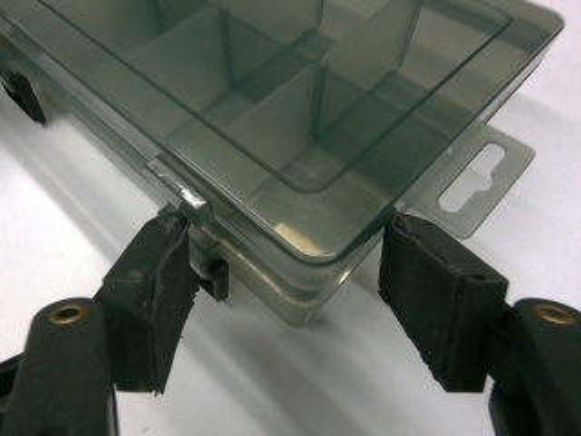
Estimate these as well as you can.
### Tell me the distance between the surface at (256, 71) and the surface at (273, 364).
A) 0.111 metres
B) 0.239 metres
A

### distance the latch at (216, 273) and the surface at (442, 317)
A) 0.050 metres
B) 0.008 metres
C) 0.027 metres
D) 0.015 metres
A

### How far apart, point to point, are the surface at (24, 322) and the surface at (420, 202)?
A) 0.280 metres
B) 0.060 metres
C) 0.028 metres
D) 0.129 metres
D

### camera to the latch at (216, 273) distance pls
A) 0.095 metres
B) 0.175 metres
A

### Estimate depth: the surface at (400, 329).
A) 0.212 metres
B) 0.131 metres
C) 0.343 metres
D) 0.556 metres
B

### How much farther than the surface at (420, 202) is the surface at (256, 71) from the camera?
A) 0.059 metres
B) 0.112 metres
A

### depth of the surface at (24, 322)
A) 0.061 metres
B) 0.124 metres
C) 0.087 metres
B

